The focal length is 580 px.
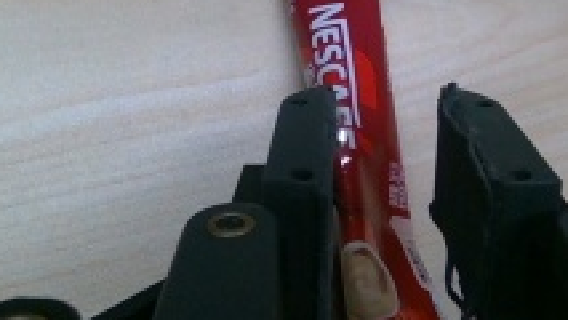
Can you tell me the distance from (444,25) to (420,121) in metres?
0.030

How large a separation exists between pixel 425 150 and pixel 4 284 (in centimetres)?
8.8

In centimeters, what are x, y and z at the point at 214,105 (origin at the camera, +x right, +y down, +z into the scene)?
(-1.5, -1.2, 13.0)

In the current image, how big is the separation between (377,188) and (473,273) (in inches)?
0.82

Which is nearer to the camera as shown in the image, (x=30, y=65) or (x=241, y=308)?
(x=241, y=308)

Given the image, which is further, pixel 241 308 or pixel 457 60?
pixel 457 60

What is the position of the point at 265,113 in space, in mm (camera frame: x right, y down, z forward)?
(-4, -11, 131)

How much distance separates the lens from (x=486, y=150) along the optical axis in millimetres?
79

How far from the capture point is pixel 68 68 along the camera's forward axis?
131 millimetres

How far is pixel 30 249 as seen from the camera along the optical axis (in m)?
0.115

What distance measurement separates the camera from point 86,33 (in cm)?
13.5

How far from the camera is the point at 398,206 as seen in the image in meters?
0.095

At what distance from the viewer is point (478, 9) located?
14.8 cm

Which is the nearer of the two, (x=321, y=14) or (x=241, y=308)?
(x=241, y=308)

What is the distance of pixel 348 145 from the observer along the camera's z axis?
0.316 feet

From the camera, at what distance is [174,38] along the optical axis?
13.7 cm

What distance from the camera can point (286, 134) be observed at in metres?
0.085

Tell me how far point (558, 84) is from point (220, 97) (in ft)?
0.279

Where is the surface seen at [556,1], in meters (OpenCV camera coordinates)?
(0.076, -0.044, 0.152)

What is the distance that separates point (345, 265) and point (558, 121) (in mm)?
71

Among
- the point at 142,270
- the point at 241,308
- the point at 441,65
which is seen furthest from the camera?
the point at 441,65

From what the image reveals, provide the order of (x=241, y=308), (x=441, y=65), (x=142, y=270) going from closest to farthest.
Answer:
1. (x=241, y=308)
2. (x=142, y=270)
3. (x=441, y=65)

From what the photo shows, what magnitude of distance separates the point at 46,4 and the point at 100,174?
46 mm
